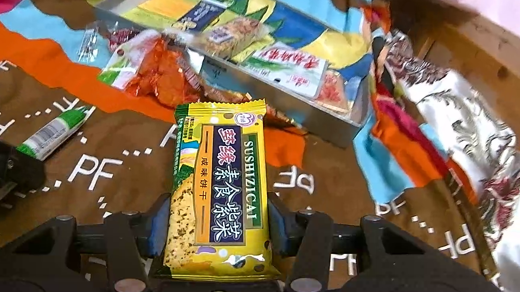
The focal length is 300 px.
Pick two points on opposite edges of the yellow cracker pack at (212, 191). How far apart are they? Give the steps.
Real span ~ 4.4 cm
Opposite edges: (173, 193), (266, 190)
Span in pixels = sqrt((266 - 173)**2 + (193 - 190)**2) = 93 px
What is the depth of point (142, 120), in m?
0.23
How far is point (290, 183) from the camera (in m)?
0.22
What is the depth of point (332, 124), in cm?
29.5
